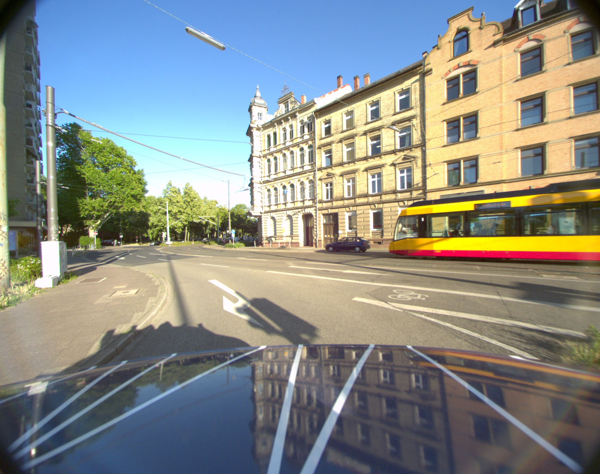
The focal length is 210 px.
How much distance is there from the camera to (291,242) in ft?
87.7

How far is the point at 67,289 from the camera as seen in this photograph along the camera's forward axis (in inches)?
268

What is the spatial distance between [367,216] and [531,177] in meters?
11.5

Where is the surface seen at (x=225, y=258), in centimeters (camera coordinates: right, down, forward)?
(-602, 149, 1670)

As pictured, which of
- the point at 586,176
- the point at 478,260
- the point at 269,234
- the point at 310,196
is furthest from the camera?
the point at 269,234

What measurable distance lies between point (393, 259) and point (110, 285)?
1373 cm

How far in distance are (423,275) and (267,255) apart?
12538mm

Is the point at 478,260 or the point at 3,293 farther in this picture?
the point at 478,260

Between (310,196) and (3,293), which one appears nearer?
(3,293)

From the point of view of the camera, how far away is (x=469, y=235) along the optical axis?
10.1 metres

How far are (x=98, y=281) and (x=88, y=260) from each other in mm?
16101

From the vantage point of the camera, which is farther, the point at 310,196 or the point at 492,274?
the point at 310,196

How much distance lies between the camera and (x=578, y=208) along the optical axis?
9.61 metres

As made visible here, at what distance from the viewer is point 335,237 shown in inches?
928

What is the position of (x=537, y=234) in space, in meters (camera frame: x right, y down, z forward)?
(9.89, -0.20, 8.82)

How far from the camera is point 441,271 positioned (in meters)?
8.72

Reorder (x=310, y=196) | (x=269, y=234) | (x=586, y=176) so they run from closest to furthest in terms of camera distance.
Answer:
(x=586, y=176) → (x=310, y=196) → (x=269, y=234)

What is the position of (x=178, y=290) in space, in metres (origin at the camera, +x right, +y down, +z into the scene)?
(-4.09, 1.69, 7.00)

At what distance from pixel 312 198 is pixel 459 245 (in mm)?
17143

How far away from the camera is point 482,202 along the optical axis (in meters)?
9.96

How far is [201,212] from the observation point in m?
58.4

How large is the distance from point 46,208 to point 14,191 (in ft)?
106

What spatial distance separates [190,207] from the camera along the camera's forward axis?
59.4 m
